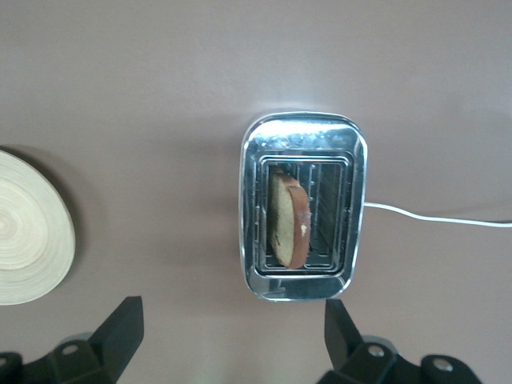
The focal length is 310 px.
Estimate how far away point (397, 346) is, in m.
0.67
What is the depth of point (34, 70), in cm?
50.6
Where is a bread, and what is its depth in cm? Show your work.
Pixel: (289, 216)
Opposite edges: (286, 267), (291, 176)
Apparent size = sqrt((291 - 286)^2 + (267 - 176)^2) = 91 px
Real size: about 10.9 cm
Depth = focal length * real size / apparent size = 310 * 10.9 / 91 = 37.1 cm
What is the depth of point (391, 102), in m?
0.53
